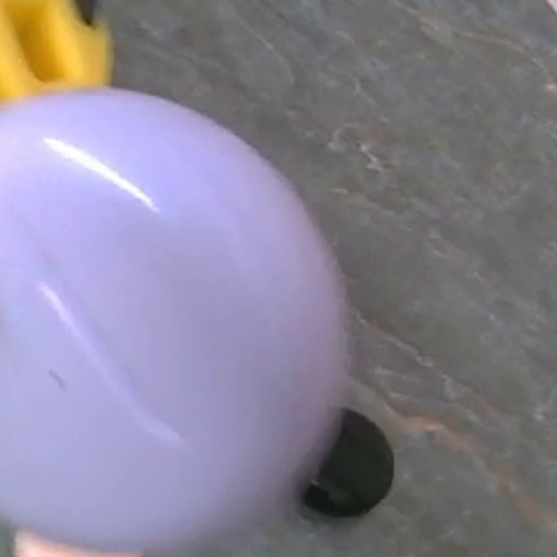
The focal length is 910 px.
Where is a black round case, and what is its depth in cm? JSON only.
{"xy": [350, 467], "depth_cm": 39.2}
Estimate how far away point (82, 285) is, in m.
0.09
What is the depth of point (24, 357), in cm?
8.7
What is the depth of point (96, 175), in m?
0.08
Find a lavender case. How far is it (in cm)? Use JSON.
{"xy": [129, 322], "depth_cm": 8.4}
